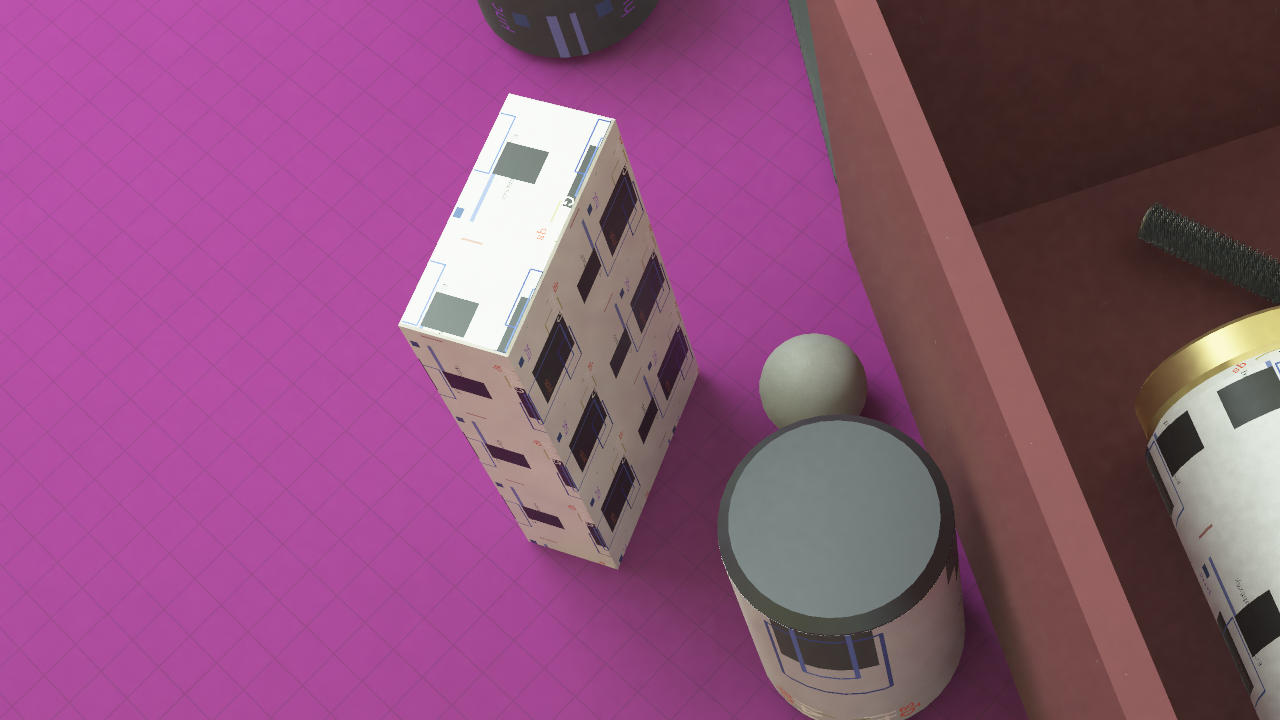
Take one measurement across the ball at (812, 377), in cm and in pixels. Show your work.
Physical size ≈ 3.8 cm
Endpoints: (760, 386), (863, 369)
Size in the image = √((863 - 760)² + (386 - 369)²) = 104 px
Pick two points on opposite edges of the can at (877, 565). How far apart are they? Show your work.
Physical size ≈ 7.1 cm
Endpoints: (730, 580), (958, 558)
Size in the image = √((958 - 730)² + (580 - 558)²) = 229 px
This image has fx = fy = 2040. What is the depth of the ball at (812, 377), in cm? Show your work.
Distance from the camera = focal length · physical size / size in the image = 2040 · 3.8 / 104 = 74.5 cm
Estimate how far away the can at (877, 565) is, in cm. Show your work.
Distance from the camera = focal length · physical size / size in the image = 2040 · 7.1 / 229 = 63.2 cm
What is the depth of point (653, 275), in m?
0.71
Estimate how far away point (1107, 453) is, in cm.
74.2
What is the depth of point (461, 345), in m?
0.61
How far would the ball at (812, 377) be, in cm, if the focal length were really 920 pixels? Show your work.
Distance from the camera = focal length · physical size / size in the image = 920 · 3.8 / 104 = 33.6 cm
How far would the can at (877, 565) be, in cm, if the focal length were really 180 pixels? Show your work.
Distance from the camera = focal length · physical size / size in the image = 180 · 7.1 / 229 = 5.6 cm
